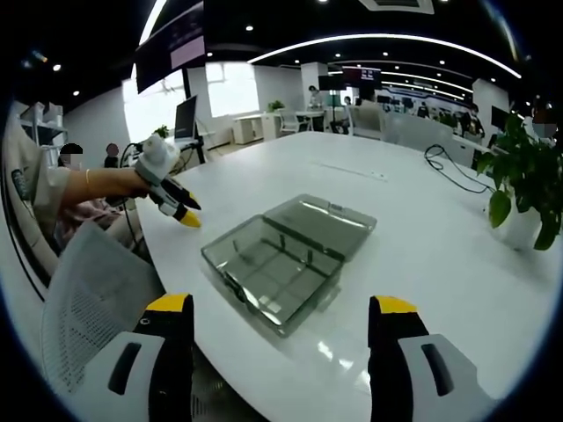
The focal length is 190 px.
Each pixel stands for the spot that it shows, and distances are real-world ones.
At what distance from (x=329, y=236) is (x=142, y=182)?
337 mm

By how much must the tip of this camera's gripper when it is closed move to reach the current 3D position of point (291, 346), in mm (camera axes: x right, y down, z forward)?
(6, 82, 40)

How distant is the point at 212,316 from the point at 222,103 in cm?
543.6

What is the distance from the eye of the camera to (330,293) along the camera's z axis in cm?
22.1

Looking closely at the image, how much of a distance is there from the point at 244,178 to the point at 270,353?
1.677 feet

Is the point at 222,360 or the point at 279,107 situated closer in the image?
the point at 222,360

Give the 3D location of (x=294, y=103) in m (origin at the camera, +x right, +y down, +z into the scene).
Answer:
(0.427, -3.908, 5.655)

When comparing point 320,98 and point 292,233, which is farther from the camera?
point 320,98

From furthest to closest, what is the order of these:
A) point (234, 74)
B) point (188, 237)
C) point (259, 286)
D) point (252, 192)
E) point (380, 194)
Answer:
point (234, 74) → point (252, 192) → point (380, 194) → point (188, 237) → point (259, 286)

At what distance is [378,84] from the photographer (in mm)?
1918

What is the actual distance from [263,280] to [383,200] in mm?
327

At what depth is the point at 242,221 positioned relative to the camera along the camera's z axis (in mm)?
378

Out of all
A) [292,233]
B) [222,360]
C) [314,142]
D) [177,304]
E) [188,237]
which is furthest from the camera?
[314,142]

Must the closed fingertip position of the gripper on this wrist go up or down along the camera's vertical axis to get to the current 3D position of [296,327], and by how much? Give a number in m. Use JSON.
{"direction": "down", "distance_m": 0.068}

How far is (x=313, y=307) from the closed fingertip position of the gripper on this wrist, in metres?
0.103

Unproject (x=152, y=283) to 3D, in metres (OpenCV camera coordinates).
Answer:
(-0.225, 0.119, 0.250)

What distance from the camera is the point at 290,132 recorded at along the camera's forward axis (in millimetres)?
3587

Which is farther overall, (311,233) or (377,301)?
(311,233)

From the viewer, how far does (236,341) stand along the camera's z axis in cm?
17.3

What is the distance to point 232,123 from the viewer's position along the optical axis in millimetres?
4560

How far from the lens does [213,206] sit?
1.457ft

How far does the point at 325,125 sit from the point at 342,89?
3.618 ft

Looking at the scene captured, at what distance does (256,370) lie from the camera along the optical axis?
14.3cm

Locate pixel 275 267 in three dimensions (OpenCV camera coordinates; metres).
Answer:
(-0.009, 0.077, 0.266)

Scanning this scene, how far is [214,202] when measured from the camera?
460 millimetres

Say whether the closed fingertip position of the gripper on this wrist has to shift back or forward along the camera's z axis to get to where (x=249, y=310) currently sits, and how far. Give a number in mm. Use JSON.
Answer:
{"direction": "forward", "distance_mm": 78}

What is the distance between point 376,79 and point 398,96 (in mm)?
3851
